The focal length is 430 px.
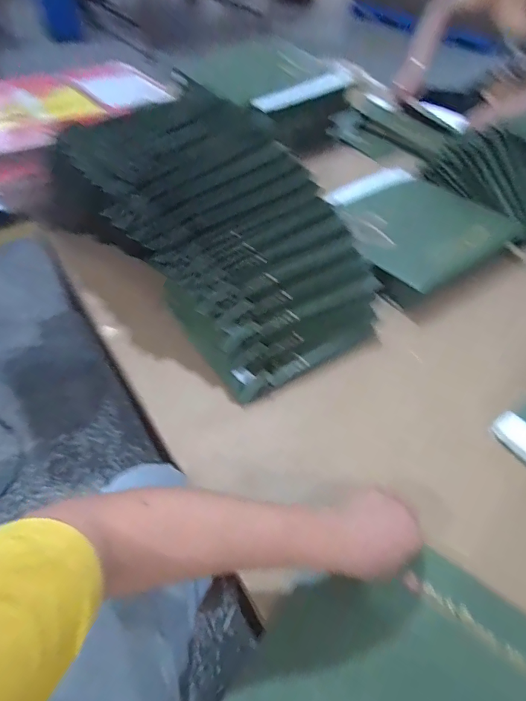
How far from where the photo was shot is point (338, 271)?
0.639 meters

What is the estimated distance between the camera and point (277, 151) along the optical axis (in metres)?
0.626

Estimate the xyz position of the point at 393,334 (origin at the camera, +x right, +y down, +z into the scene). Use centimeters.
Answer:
(20.0, -2.4, 66.4)

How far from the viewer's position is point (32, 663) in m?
0.230

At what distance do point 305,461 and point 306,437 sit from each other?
3.6 centimetres

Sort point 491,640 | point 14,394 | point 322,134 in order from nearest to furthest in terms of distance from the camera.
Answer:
1. point 491,640
2. point 322,134
3. point 14,394

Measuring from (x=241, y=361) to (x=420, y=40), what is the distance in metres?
1.249

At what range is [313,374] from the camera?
66.4cm

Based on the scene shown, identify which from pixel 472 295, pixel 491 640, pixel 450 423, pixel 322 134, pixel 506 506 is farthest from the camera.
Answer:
pixel 322 134

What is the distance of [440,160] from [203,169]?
647 mm

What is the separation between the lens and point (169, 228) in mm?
595

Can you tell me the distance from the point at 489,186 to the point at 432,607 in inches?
33.05

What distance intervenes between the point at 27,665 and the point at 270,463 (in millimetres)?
396

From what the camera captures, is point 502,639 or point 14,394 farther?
point 14,394

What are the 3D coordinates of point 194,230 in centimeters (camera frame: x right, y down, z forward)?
(-9.5, -16.7, 60.4)

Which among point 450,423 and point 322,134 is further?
point 322,134

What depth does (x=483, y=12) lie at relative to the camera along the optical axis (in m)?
1.200

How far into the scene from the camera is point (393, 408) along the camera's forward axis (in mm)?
621

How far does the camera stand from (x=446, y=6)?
47.41 inches

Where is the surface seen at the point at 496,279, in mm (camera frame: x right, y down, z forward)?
(426, -129, 791)

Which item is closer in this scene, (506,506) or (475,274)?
(506,506)

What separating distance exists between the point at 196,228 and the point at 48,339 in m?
1.158

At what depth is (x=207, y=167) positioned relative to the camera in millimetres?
614
